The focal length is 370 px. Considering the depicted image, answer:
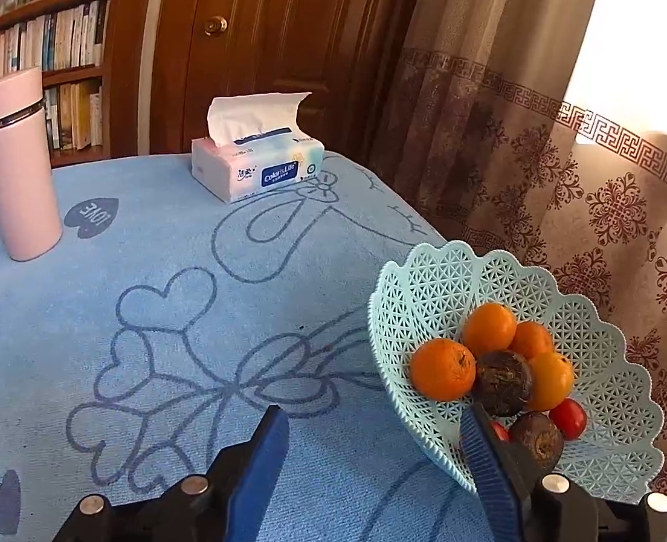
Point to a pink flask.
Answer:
[18, 164]

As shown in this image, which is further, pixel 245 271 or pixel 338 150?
pixel 338 150

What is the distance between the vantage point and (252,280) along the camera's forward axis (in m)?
0.271

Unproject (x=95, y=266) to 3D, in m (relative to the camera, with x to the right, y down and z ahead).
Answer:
(-0.192, -0.010, 0.254)

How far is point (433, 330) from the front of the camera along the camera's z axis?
0.249 m

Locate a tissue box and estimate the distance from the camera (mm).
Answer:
[257,162], 357 mm

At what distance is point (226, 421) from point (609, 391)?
0.855 ft

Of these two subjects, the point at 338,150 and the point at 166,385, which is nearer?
the point at 166,385

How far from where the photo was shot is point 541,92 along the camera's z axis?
681 millimetres

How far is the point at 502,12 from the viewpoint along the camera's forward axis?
642 mm

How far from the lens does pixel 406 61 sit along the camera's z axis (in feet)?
2.951

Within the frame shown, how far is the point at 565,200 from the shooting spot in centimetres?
53.8

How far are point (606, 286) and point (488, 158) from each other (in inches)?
16.78

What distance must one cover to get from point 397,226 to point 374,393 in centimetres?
20.4

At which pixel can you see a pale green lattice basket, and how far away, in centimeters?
(613, 449), 16.5 centimeters

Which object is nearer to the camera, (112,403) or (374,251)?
(112,403)

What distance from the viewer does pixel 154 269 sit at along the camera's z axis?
0.262 meters

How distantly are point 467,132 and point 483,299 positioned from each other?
685mm

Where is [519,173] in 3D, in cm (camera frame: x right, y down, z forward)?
(43.7, -24.7, 79.2)

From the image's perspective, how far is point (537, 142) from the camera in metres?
0.745
